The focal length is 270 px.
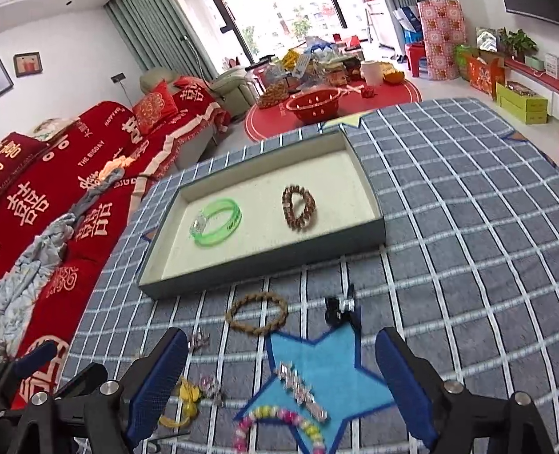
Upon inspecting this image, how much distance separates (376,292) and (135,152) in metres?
1.783

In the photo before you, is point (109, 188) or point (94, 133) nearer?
point (109, 188)

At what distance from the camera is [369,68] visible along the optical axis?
0.880m

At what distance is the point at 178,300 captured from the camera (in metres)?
0.298

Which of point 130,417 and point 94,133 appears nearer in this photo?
point 130,417

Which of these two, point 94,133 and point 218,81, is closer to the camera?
point 94,133

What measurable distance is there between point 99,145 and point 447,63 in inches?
112.04

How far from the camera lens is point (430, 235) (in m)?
0.230

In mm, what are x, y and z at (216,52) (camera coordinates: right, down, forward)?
(-872, -2507, 3236)

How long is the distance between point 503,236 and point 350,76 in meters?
1.066

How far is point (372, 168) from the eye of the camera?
33.7 cm

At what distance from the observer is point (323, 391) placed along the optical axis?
0.170 m

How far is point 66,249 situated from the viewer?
89.0cm

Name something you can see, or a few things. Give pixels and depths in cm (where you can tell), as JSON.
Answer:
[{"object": "rhinestone clip", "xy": [301, 389], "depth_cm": 17.0}, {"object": "green bangle", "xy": [217, 222]}, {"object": "brown braided bracelet", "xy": [257, 312]}, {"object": "brown bead bracelet", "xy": [298, 209]}, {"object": "shallow grey tray", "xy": [260, 261], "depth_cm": 26.1}, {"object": "pastel bead bracelet", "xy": [280, 446]}]

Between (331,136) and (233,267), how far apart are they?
242 mm

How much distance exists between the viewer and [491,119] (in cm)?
32.6

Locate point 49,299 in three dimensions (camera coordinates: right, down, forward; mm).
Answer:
(-812, 224, 683)

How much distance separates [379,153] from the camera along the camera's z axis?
14.06 inches
